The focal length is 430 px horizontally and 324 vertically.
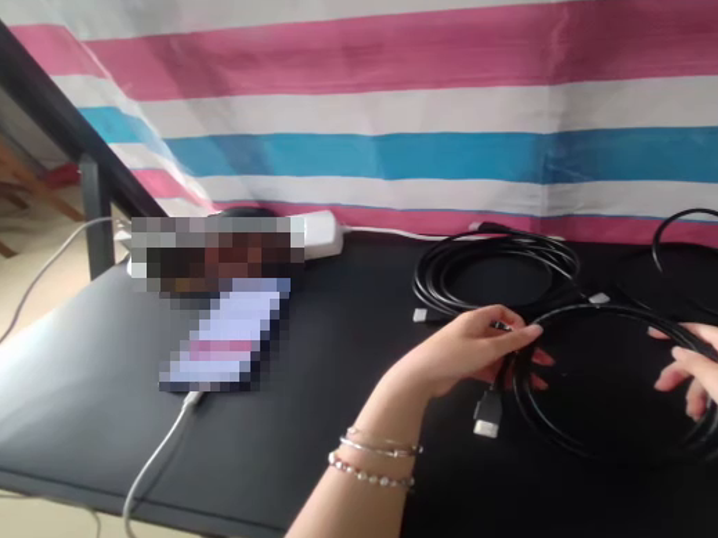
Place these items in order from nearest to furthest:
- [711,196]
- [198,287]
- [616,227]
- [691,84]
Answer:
[691,84]
[711,196]
[616,227]
[198,287]

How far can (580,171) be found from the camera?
1.278 feet

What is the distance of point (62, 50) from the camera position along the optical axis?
0.582 meters

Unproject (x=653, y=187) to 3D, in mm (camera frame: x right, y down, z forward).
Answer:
(298, -109, 381)

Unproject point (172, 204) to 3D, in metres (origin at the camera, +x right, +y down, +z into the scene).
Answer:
(-0.321, -0.158, 0.852)

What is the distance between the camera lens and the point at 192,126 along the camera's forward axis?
0.507 metres

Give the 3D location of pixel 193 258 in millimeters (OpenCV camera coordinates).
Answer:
(-171, -18, 518)

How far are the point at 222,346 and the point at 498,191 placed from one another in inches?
13.49

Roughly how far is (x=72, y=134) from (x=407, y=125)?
0.407m

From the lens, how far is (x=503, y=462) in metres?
0.309

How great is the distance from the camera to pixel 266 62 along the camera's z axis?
396mm

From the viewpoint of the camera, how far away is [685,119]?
309 mm

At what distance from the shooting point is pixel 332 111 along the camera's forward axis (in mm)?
422

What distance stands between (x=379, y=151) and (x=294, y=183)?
0.467 ft

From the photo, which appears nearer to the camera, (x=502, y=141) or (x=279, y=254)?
(x=502, y=141)

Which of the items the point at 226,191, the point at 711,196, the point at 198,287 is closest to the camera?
the point at 711,196

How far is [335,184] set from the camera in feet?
1.733

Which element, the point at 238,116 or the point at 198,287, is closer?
the point at 238,116

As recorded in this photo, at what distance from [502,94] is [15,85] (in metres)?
0.502

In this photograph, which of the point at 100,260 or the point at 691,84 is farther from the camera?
the point at 100,260

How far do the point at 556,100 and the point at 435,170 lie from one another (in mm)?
156

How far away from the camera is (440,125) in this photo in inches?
15.42

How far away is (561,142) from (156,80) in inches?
15.92
